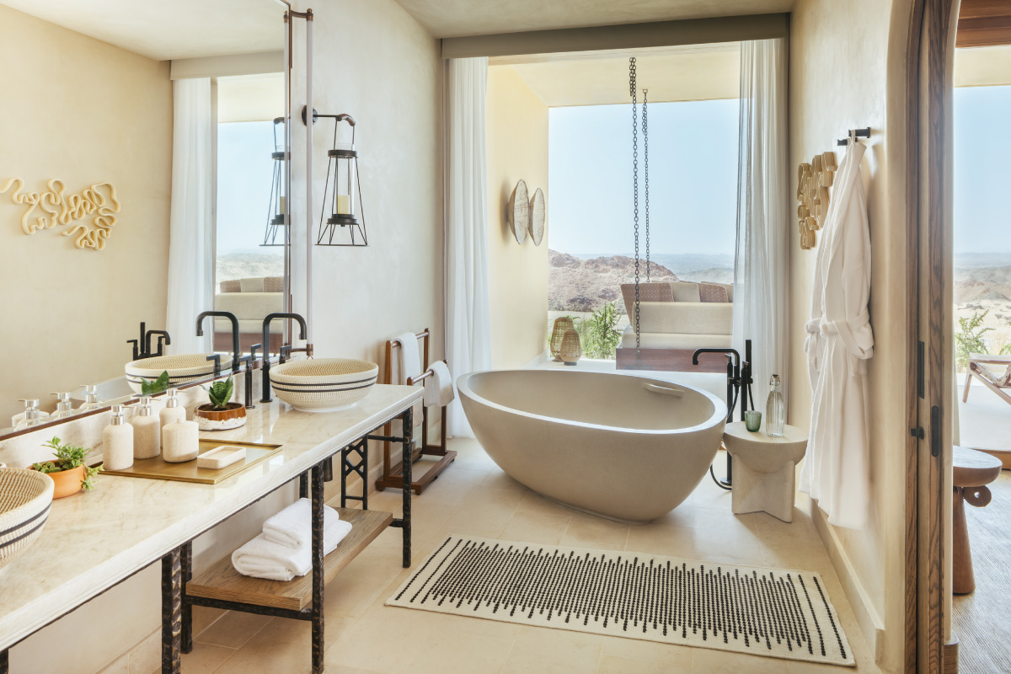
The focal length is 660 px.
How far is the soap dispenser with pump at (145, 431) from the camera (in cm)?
168.3
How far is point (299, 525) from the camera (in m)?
2.199
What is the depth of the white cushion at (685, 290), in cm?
819.5
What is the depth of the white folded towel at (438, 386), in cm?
394.1
